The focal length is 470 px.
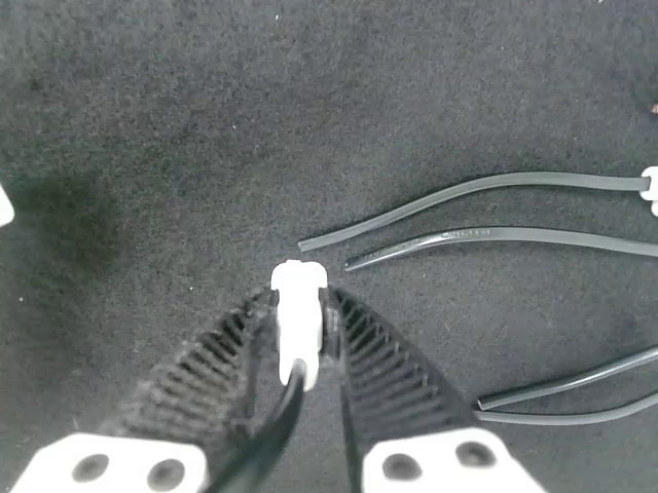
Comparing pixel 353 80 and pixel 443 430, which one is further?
pixel 353 80

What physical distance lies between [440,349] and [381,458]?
0.13 m

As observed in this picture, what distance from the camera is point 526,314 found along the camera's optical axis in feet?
0.62

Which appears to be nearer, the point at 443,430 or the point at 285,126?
the point at 443,430

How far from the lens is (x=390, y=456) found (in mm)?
75

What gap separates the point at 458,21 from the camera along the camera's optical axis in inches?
6.20

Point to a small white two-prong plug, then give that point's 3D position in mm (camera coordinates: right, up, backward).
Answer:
(298, 312), at (-6, -19, -121)

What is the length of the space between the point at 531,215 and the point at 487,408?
0.09m

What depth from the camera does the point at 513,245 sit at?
0.594ft

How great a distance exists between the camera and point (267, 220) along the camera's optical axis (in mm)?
176

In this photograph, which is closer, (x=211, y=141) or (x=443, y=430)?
(x=443, y=430)

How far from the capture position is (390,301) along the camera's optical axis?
186mm

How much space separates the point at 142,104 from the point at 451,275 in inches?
5.14

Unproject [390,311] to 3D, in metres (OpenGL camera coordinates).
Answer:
(0.027, -0.029, -0.188)

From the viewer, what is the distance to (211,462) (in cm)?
7.6

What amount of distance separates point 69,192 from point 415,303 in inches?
5.41

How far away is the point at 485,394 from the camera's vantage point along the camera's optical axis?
7.90 inches

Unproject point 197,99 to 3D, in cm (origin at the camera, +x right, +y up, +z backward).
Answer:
(-4.3, 4.9, -16.3)
